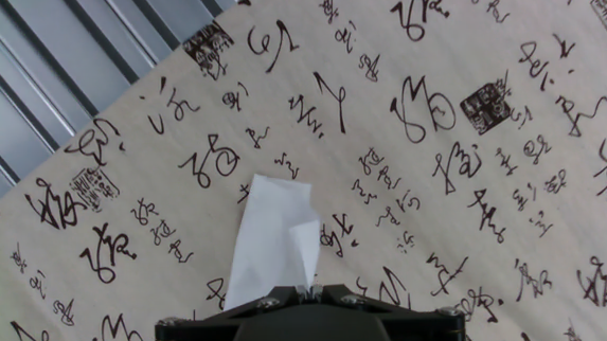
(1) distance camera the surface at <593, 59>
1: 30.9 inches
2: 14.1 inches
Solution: 2
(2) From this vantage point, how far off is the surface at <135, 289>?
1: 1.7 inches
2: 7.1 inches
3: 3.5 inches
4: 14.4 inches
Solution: 4
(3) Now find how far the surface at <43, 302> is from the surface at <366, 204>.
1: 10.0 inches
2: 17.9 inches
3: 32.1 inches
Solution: 1
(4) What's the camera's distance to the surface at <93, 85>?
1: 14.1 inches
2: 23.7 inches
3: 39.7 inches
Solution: 1
